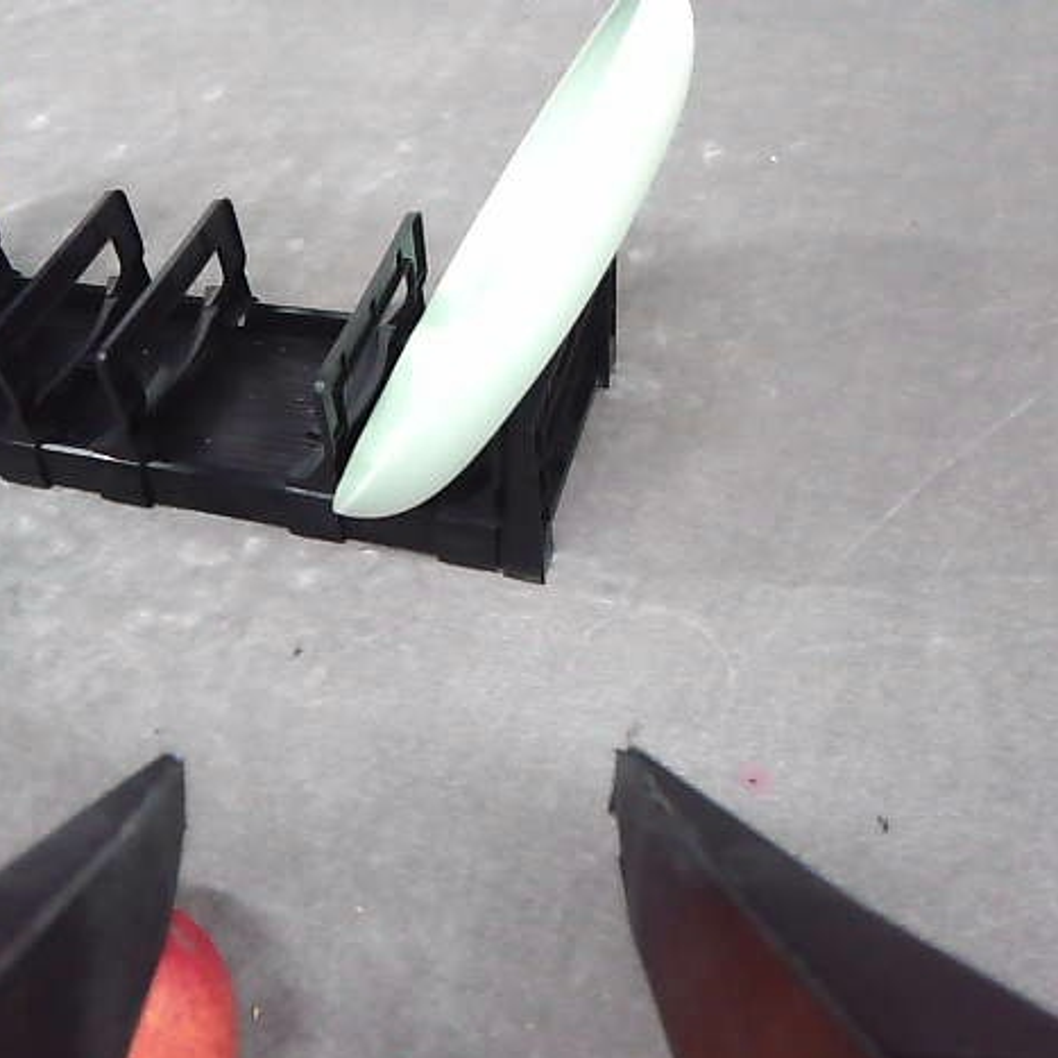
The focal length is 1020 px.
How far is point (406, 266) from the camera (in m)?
0.40
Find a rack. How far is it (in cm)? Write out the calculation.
Pixel: (137, 390)
Edges: (159, 503), (215, 202)
Size in pixels = √((215 − 159)² + (503 − 202)²) = 306 px
Real size ≈ 12.4 cm
Depth = focal length × real size / size in pixels = 1020 × 12.4 / 306 = 41.3 cm
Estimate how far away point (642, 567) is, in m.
0.36
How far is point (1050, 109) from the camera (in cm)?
49.9
